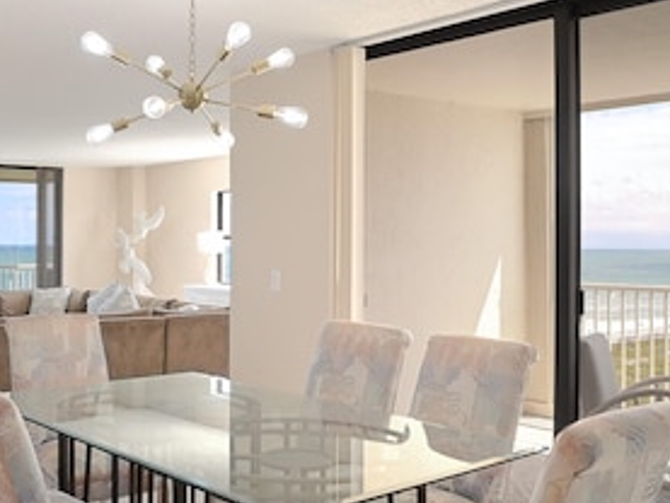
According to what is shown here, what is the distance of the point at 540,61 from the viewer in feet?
14.4

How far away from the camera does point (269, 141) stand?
460 centimetres

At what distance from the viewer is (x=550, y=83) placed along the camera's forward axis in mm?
4657

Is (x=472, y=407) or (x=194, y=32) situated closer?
(x=472, y=407)

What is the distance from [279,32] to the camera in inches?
158

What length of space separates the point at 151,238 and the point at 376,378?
753cm

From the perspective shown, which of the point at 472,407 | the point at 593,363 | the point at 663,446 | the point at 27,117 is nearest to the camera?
the point at 663,446

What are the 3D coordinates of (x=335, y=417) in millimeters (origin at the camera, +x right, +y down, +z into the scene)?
(-8, 544, 2799)

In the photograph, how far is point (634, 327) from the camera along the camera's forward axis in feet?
11.7

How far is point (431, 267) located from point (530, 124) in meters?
1.03

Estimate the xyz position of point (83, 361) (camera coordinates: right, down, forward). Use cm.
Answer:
(-108, 47, 351)

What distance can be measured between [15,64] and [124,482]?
8.45ft

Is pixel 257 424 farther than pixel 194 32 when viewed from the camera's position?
No

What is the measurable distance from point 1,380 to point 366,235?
2580mm

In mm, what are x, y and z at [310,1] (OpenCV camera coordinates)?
(-109, -1043, 3505)

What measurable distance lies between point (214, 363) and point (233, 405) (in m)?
3.34

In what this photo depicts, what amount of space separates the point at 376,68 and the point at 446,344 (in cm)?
189

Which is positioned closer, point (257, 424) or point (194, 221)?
point (257, 424)

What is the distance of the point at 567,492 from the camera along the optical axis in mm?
1566

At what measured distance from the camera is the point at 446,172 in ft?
17.3

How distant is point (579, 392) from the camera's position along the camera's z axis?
350 cm

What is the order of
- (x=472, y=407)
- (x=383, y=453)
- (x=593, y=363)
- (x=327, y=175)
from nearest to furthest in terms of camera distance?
(x=383, y=453), (x=472, y=407), (x=593, y=363), (x=327, y=175)

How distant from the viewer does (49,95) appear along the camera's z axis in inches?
218
